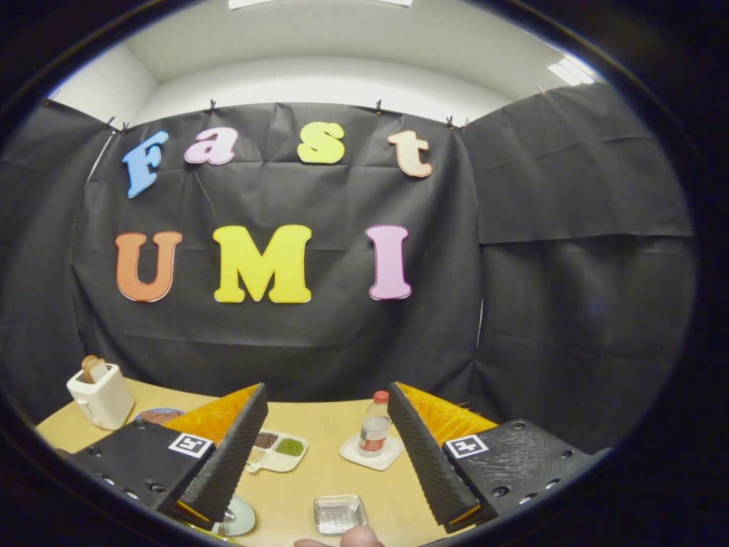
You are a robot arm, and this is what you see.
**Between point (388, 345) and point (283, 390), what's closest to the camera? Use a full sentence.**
Comparing point (388, 345) and point (283, 390), the smaller distance from the camera belongs to point (283, 390).

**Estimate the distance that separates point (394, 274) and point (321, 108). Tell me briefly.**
Straight-line distance, point (394, 274) to point (321, 108): 97.0 cm.

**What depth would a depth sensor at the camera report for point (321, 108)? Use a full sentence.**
From where the picture was taken, point (321, 108) is about 90.4 cm away.

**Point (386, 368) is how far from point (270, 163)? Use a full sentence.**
Measured point to point, point (270, 163) and point (386, 368) are 101.2 cm apart.

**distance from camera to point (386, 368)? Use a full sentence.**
Point (386, 368) is at a depth of 88.4 cm.

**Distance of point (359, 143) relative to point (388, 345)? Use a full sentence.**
Point (359, 143) lies at a distance from point (388, 345) of about 98.0 cm.

